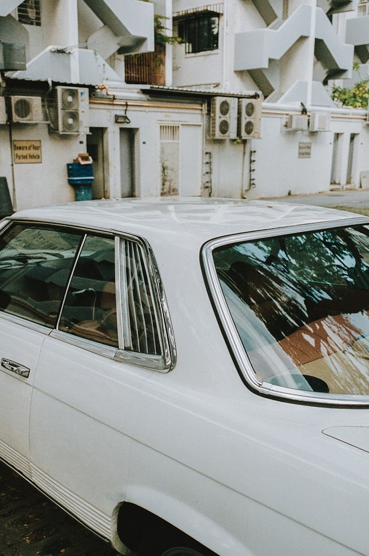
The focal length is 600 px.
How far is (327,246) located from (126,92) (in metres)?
16.4

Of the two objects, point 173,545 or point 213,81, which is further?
point 213,81

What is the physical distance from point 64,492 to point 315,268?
141 centimetres

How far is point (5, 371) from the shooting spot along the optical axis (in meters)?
2.77

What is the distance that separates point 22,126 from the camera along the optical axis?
15777 mm

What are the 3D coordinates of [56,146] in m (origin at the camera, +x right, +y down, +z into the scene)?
(-3.54, -3.63, 16.61)

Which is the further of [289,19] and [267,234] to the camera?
[289,19]

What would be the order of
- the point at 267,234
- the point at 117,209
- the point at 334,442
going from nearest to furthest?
the point at 334,442 → the point at 267,234 → the point at 117,209

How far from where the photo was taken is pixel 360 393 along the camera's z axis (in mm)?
1871

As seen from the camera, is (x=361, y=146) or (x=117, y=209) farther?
(x=361, y=146)

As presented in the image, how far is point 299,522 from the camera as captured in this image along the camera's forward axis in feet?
5.24

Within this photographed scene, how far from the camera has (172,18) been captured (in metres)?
24.7

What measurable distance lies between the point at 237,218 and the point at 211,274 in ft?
1.85

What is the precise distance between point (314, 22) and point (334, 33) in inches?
67.8

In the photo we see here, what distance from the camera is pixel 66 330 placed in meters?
2.64

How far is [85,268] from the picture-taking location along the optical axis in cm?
271

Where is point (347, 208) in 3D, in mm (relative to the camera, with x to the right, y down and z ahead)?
(4999, -2134, 18202)

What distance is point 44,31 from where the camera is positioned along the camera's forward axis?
1849 centimetres

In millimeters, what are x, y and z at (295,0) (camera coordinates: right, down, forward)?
(4661, -11605, 24949)

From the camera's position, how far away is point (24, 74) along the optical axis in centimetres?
1623

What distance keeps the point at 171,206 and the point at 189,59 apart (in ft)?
77.9

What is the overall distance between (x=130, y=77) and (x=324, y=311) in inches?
885

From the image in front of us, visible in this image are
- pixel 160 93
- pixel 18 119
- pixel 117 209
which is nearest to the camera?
pixel 117 209
